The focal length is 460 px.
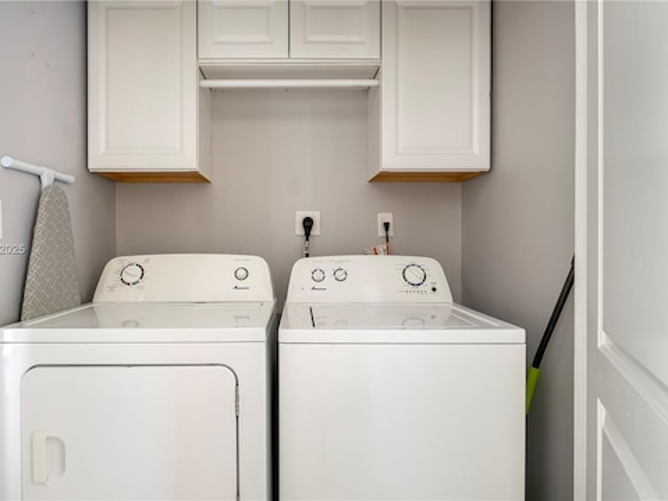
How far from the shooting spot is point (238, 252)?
7.03 ft

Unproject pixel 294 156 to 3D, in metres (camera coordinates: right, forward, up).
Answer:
(-0.19, 2.15, 0.44)

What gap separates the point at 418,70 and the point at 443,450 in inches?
52.6

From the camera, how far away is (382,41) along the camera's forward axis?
70.2 inches

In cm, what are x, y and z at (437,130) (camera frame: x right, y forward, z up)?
(39, 182, 46)

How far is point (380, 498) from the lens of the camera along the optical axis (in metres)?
1.18

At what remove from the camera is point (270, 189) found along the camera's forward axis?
2.14 m

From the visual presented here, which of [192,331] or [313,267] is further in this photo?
[313,267]

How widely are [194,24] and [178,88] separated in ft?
0.81

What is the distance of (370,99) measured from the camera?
2047 mm

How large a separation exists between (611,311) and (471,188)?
1.37m

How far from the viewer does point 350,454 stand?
3.85 ft

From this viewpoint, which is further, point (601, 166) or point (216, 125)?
point (216, 125)

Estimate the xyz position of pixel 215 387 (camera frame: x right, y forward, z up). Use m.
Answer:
(-0.30, 1.13, -0.34)

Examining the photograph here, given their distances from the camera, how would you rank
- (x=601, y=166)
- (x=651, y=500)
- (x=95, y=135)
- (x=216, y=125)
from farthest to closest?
(x=216, y=125) > (x=95, y=135) > (x=601, y=166) > (x=651, y=500)

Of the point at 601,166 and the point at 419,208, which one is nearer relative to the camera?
the point at 601,166

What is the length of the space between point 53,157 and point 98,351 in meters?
0.74

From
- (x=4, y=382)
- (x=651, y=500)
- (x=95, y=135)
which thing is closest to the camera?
(x=651, y=500)

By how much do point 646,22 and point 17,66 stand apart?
1.43 metres

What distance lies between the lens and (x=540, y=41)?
59.8 inches

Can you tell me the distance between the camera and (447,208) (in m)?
2.23

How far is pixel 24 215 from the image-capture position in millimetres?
1279

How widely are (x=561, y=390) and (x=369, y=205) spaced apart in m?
1.11
